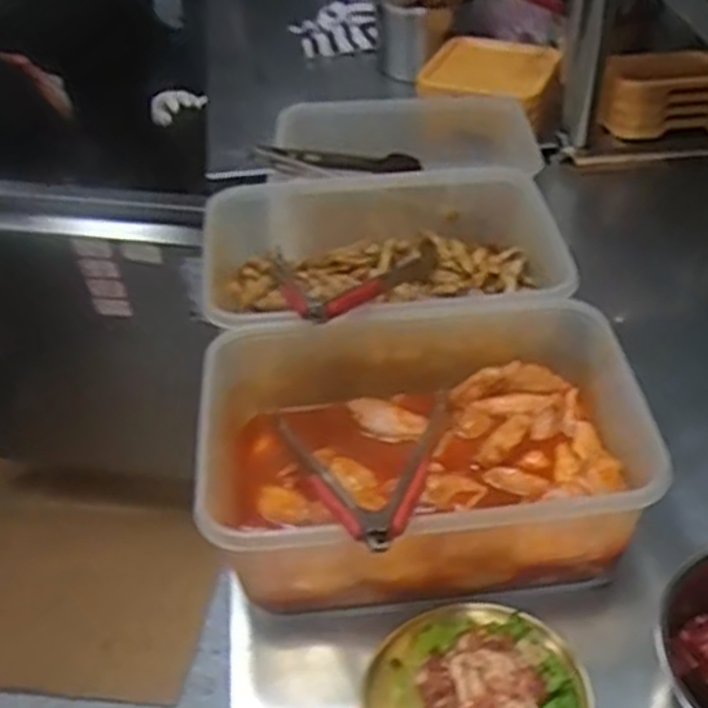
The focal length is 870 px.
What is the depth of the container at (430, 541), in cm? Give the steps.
Edges: (195, 480), (660, 430)
Actual size ≈ 38.6 cm
Size in pixels = √((660 - 195)² + (480 - 430)²) = 468 px
Depth = focal length × actual size / size in pixels = 870 × 38.6 / 468 = 71.8 cm
